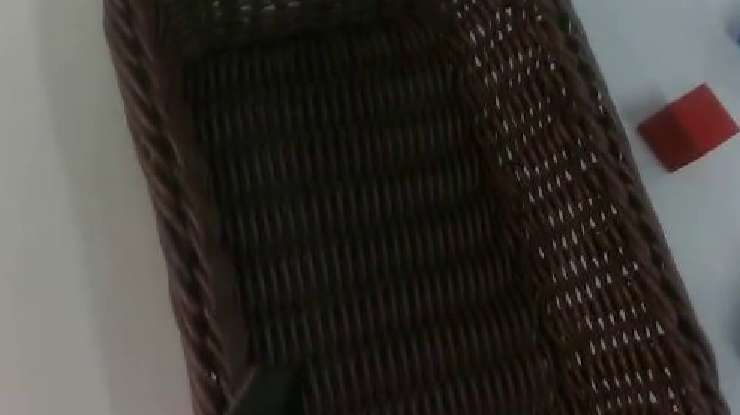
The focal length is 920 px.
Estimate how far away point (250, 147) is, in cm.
40.4
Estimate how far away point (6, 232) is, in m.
0.38
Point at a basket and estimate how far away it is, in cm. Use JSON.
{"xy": [405, 214], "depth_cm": 40.9}
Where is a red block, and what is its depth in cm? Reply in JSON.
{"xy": [694, 125], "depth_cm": 44.4}
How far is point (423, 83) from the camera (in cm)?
43.8
